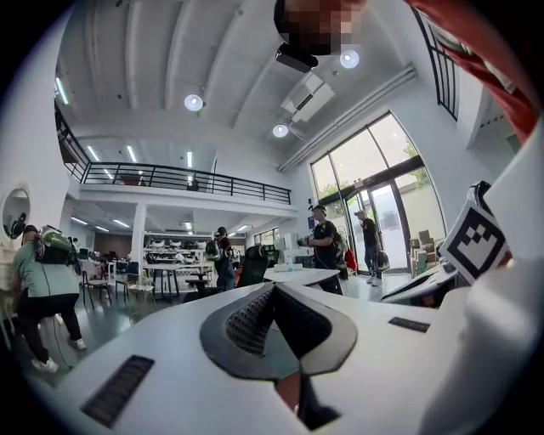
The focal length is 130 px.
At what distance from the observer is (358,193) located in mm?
3711

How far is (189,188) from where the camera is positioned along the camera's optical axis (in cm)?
353.0

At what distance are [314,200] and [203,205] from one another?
395.6 cm

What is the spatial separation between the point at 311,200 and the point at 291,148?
9.235 ft

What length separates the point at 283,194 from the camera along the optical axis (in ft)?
18.424

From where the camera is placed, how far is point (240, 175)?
15.792ft

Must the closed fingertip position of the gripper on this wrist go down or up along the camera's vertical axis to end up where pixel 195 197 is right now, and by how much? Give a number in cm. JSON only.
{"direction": "up", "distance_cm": 70.4}

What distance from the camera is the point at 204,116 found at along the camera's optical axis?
4066 mm

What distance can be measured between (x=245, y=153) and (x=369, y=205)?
509.7cm

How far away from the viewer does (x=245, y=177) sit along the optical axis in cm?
488.5

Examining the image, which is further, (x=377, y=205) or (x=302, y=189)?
(x=302, y=189)

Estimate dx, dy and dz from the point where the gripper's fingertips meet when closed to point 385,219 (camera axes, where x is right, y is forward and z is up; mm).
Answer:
(3327, 2923, 32)

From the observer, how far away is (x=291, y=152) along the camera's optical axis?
546.1 centimetres

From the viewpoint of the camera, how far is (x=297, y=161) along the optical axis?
17.643 feet

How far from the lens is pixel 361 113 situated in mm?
2936

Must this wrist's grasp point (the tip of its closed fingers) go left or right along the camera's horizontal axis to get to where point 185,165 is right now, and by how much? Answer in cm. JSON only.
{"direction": "left", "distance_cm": 331.1}

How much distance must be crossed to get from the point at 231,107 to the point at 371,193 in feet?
19.336

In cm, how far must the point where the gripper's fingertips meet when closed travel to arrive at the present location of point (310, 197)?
522.7

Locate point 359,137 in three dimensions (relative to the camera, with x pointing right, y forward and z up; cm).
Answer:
(312.9, 355.7, 290.5)

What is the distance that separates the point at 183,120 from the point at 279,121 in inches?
146.36

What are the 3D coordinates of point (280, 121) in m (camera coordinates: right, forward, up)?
(0.346, 4.115, 3.636)

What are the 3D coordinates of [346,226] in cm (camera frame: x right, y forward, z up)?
(250.3, 393.9, -25.3)

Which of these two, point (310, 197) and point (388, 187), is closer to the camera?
point (388, 187)

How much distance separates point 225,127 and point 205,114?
1008 millimetres
